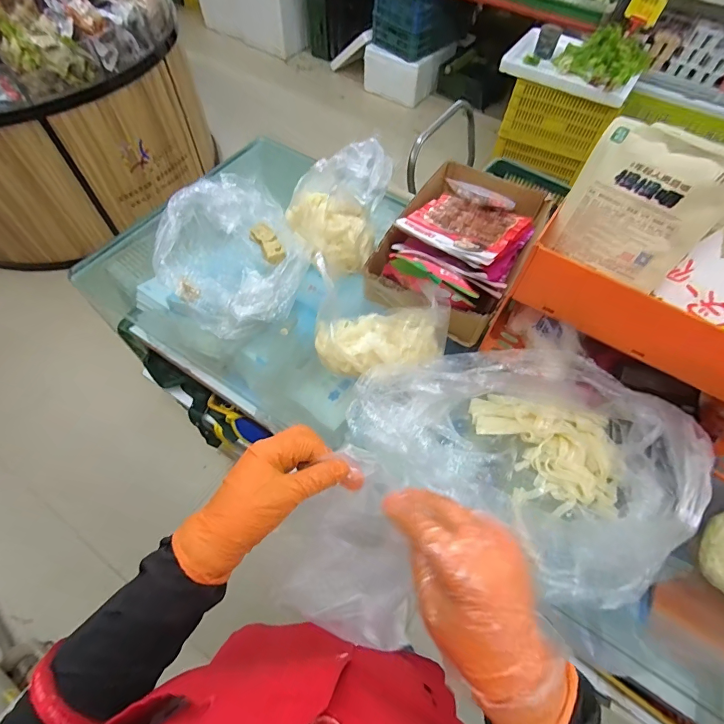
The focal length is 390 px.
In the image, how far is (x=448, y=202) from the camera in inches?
29.95

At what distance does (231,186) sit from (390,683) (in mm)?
714

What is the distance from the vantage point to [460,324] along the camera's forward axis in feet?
2.02

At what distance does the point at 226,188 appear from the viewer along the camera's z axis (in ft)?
2.24

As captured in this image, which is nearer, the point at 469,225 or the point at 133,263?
the point at 469,225

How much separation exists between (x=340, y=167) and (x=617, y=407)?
65.1 centimetres

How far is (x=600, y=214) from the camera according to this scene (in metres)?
0.45

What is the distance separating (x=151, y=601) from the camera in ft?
0.99

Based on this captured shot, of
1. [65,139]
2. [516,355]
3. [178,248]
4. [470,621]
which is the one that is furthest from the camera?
[65,139]

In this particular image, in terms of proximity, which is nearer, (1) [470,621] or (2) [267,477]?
(1) [470,621]

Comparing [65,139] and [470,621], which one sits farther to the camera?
[65,139]

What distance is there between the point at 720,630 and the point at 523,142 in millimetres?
2237

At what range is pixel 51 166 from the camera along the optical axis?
162.3cm

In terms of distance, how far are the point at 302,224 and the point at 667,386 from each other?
0.64 meters

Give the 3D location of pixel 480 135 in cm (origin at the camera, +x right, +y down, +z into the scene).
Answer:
(66.7, -127.3, 221.3)

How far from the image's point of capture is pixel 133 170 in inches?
67.88

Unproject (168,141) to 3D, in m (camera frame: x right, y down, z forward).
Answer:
(-0.907, -1.031, 1.844)

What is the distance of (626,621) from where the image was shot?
0.50 metres

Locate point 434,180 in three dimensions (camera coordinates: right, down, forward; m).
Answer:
(0.145, -0.364, 0.790)

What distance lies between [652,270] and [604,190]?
10.6 centimetres

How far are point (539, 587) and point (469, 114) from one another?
1.41 m

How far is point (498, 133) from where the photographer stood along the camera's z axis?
215.3 centimetres

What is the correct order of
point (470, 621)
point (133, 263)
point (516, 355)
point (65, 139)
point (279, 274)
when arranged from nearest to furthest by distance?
point (470, 621) → point (516, 355) → point (279, 274) → point (133, 263) → point (65, 139)
